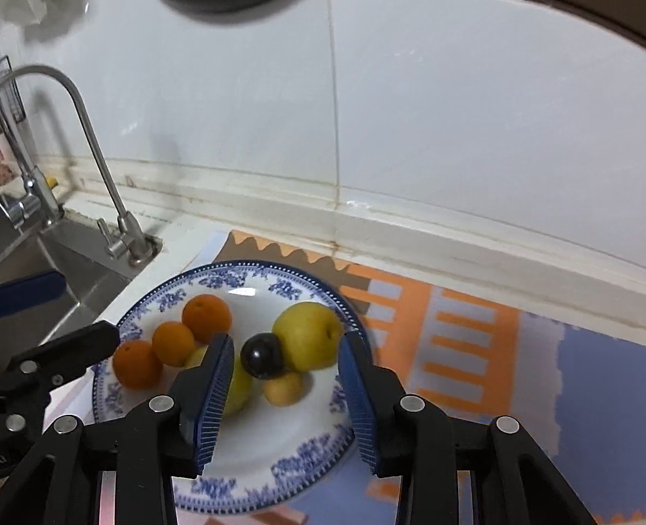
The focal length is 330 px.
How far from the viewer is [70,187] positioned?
18.93 inches

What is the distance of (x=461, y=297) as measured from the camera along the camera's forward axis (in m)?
0.274

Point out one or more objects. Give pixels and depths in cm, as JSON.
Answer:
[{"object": "blue-and-white plate", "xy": [297, 469], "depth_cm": 17.4}, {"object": "small yellow fruit", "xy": [284, 388], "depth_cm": 20.4}]

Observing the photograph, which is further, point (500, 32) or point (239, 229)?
point (239, 229)

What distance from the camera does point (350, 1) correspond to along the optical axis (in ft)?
0.608

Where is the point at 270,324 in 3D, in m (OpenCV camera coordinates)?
(-0.042, 0.050, 0.262)

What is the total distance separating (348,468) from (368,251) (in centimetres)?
20.0

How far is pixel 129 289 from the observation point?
300 millimetres

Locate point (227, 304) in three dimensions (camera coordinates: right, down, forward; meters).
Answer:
(-0.081, 0.036, 0.276)

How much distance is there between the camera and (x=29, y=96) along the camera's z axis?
0.379 m

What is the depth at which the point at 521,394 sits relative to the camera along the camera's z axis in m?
0.209

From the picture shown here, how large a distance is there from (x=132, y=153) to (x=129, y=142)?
0.66 inches

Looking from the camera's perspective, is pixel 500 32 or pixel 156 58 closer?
pixel 500 32

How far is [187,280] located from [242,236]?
0.078 meters

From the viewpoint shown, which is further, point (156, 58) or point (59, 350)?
point (156, 58)

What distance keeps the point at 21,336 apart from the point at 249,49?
40.2cm

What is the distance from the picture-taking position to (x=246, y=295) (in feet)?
0.927

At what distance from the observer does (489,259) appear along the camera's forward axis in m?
0.273
